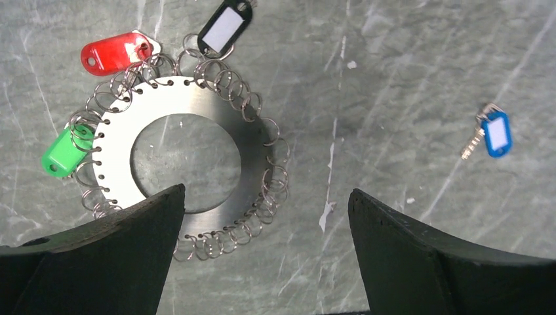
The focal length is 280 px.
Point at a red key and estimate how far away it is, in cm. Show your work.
Position in the image: (109, 55)
Edge pixels: (83, 64), (150, 44)
Span in pixels = √((150 - 83)² + (64 - 44)²) = 70 px
Actual span ≈ 4.9 cm
Distance = focal length · actual span / span in pixels = 280 · 4.9 / 70 = 19.6 cm
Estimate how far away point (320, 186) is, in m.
0.255
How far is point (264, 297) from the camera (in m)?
0.286
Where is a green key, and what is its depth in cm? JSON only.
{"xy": [62, 157], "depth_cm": 21.2}
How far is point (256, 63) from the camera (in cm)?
21.5
